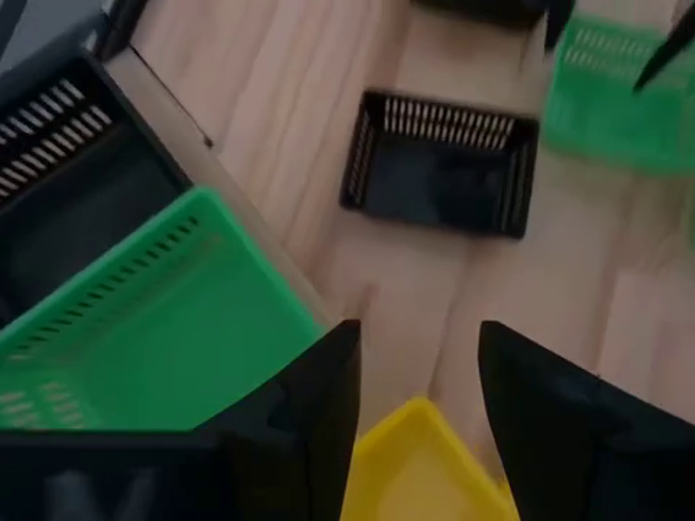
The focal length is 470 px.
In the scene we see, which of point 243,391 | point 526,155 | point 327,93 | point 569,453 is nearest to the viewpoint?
point 569,453

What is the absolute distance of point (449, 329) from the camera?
0.415m

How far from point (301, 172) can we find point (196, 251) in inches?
7.77

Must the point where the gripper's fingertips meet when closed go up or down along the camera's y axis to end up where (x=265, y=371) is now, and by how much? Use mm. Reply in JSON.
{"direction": "down", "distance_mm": 44}

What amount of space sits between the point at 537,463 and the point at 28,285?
1.118ft

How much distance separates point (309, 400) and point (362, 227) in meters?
0.376

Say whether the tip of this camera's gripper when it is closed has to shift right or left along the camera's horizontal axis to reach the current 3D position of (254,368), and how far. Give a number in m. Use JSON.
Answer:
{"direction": "left", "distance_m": 0.073}

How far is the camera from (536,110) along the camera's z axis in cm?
44.7

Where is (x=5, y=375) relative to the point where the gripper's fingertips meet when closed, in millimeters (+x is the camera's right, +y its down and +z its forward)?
(-190, 38, 138)

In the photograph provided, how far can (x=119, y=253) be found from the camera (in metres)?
0.238

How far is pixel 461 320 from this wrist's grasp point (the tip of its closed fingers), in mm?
321

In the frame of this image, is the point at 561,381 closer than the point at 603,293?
Yes

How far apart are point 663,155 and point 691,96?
9.3 centimetres

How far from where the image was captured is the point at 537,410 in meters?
0.075

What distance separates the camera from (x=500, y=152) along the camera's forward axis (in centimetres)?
43.8

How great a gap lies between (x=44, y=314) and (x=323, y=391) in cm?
22.0

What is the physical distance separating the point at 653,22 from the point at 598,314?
1.016 ft

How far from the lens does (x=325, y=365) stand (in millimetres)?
80

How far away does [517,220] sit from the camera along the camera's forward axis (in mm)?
387

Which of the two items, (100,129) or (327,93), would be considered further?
(327,93)

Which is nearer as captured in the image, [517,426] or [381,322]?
[517,426]

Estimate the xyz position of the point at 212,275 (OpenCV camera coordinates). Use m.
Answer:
(-0.081, 0.009, 0.289)

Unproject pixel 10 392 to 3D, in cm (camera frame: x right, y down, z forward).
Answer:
(-16.5, 6.5, 24.2)

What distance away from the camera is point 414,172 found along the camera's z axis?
0.445 m

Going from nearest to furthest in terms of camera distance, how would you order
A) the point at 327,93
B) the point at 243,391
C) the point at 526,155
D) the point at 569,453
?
the point at 569,453
the point at 243,391
the point at 526,155
the point at 327,93

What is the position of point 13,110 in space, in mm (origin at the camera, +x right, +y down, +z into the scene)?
(-187, -84, 278)

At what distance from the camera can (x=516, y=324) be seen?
411 mm
